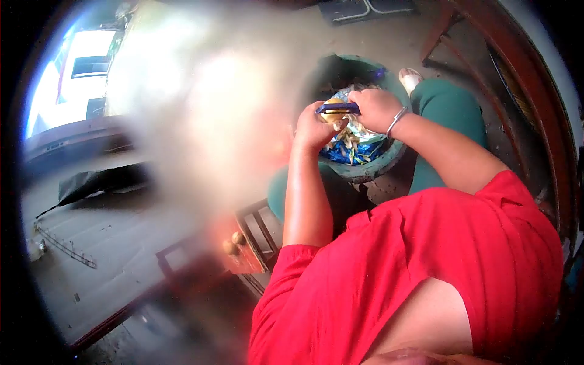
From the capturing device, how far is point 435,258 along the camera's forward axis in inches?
5.44

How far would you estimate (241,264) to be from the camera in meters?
0.78

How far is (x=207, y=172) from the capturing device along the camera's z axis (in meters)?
0.82

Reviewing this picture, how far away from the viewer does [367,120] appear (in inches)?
12.09

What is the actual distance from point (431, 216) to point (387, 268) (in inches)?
2.92

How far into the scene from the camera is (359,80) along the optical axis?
0.52 meters

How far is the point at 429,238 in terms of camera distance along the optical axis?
15.4cm

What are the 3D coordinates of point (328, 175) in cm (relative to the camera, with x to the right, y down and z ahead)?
(5.3, -3.1, 45.6)

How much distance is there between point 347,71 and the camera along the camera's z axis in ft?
1.67

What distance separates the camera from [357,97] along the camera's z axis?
30.3cm

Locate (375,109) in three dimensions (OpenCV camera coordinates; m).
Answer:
(0.116, -0.134, 0.283)

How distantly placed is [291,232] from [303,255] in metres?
0.05

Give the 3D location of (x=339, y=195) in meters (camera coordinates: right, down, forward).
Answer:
(0.081, 0.016, 0.461)

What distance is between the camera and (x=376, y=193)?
2.499ft
